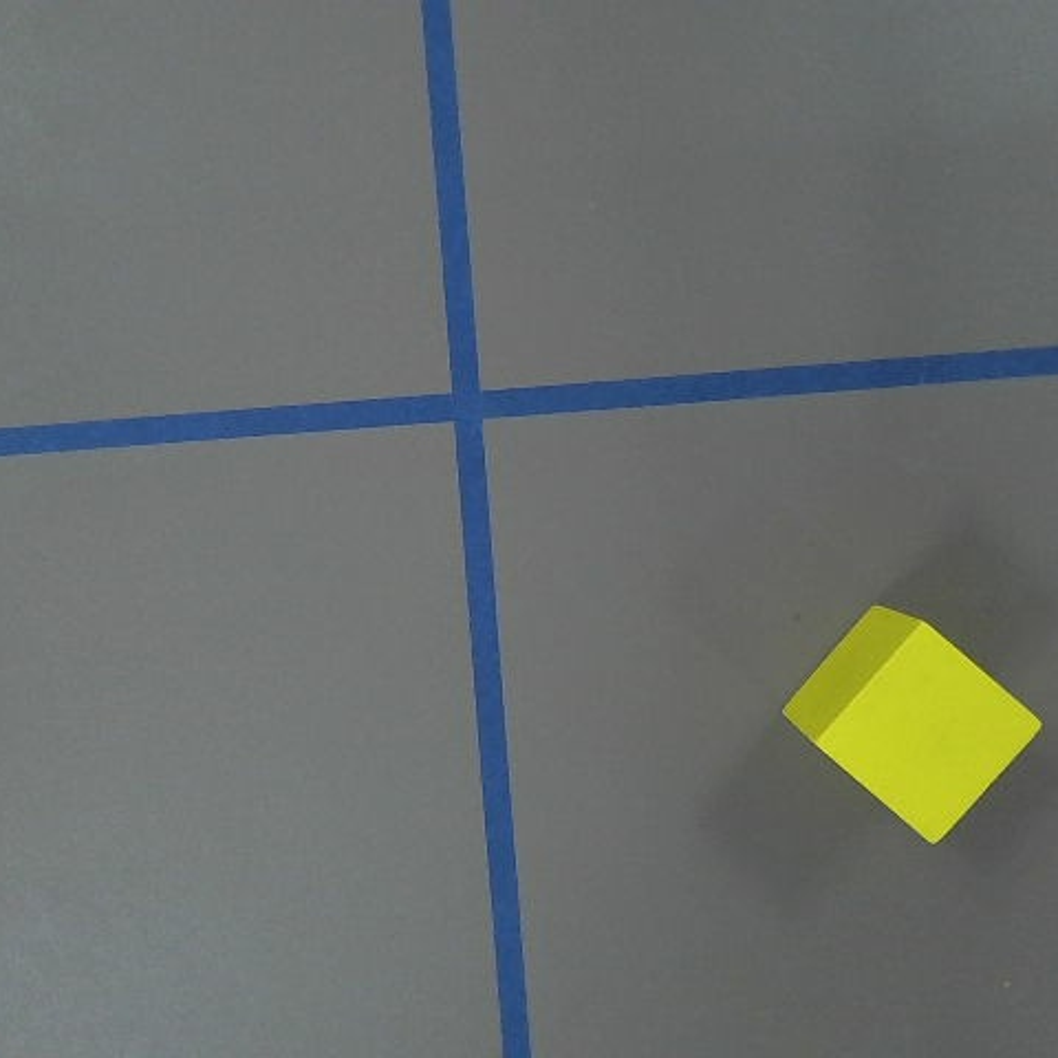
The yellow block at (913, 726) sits 31.5 cm from the camera.
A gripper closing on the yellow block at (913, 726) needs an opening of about 6.5 cm.
